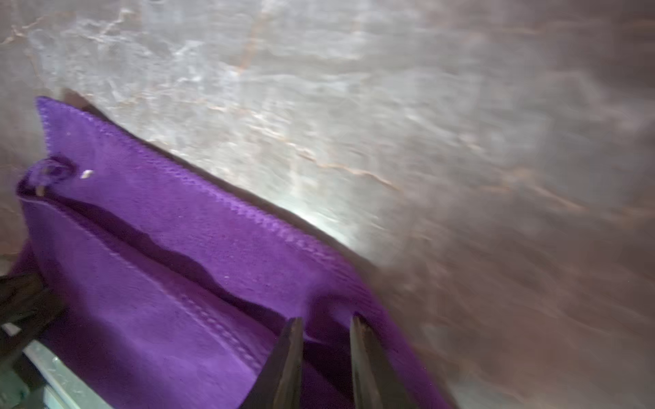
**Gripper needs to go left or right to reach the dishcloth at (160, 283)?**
Left.

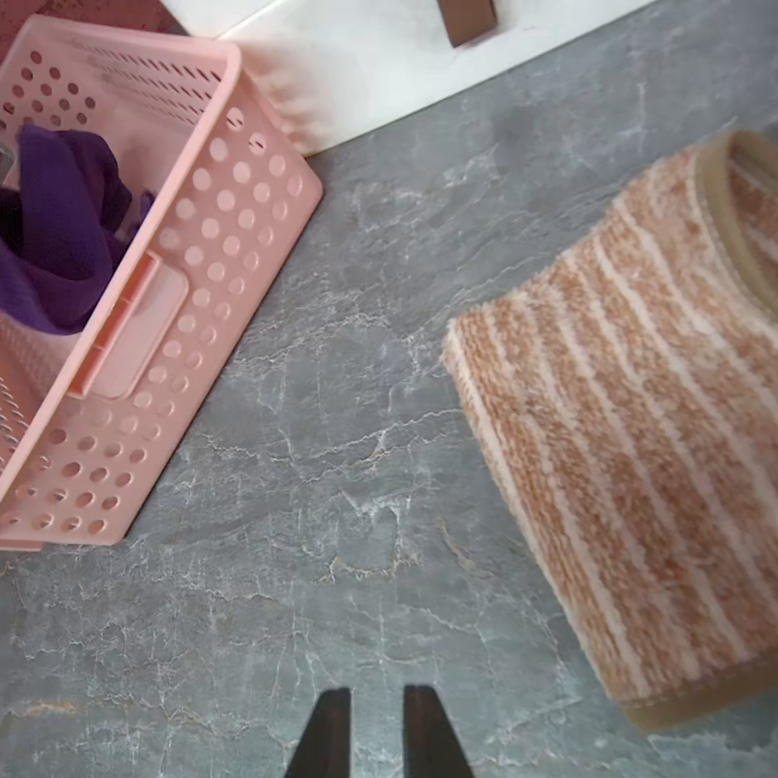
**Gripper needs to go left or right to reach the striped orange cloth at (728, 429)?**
Right.

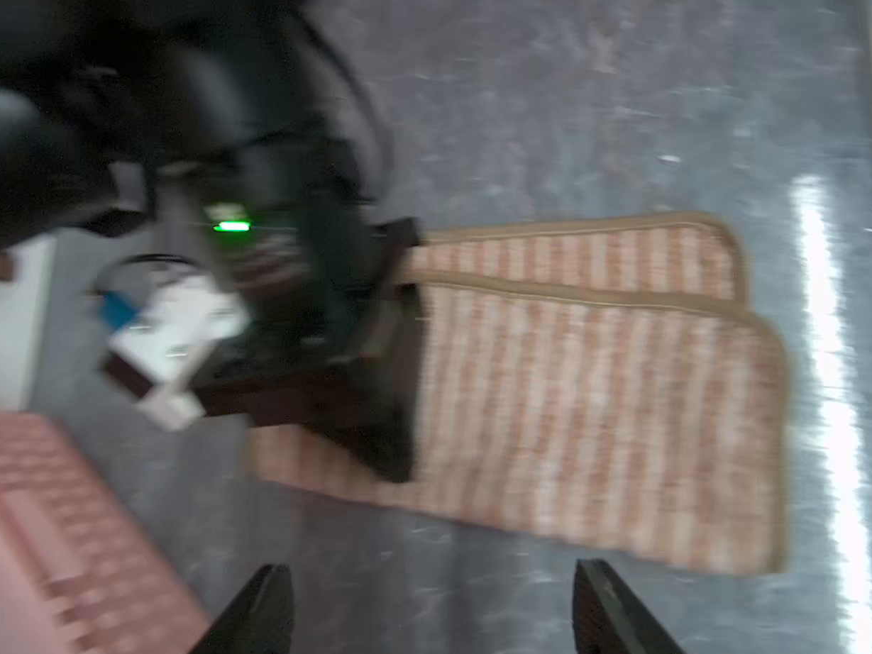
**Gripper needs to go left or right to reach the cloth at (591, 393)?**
Right.

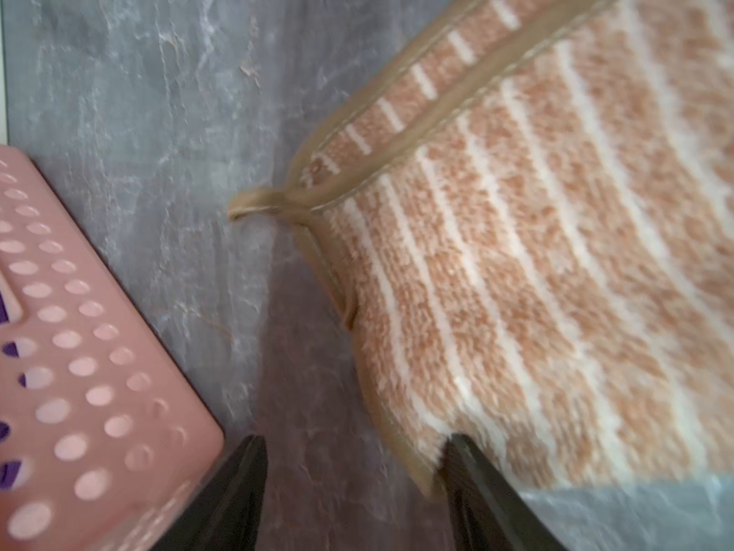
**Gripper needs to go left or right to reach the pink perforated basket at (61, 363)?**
Left.

